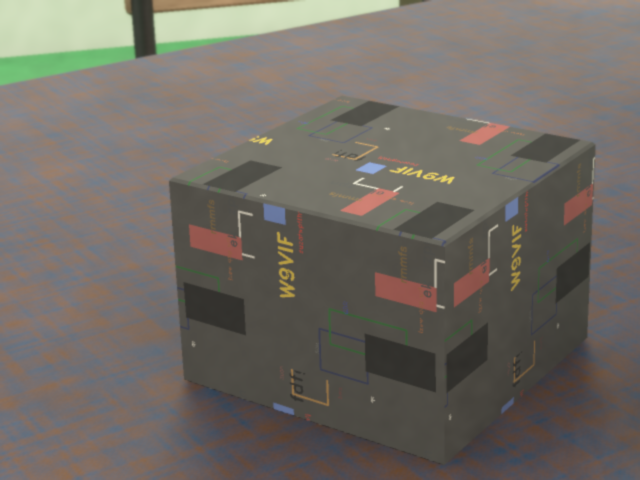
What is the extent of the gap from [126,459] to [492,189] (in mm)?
117

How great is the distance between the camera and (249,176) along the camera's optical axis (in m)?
0.401

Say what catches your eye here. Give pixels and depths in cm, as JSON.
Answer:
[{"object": "box", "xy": [385, 269], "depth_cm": 36.9}]

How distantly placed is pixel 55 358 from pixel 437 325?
0.131m

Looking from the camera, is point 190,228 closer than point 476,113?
Yes

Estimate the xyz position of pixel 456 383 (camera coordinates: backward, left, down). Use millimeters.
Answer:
(-377, -34, 36)

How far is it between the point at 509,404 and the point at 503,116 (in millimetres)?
242

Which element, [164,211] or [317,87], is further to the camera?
[317,87]

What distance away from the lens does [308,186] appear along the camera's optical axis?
0.393 metres

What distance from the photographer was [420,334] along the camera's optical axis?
0.370 metres

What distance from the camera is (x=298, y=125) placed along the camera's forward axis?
0.437 m

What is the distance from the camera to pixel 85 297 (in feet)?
1.571

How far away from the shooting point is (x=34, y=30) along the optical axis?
3732 millimetres

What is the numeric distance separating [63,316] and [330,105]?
4.14 inches

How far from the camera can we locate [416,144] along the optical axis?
419mm

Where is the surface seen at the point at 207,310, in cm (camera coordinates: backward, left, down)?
(-41.1, 3.1, 1.9)

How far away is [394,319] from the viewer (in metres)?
0.373

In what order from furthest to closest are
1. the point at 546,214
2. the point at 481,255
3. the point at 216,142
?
the point at 216,142
the point at 546,214
the point at 481,255
